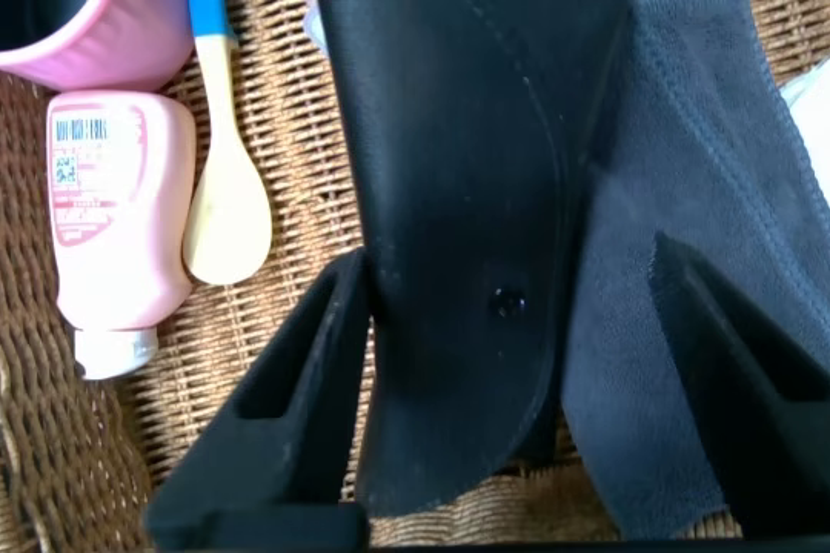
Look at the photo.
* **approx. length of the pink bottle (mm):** 105
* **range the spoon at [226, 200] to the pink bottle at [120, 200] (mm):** 37
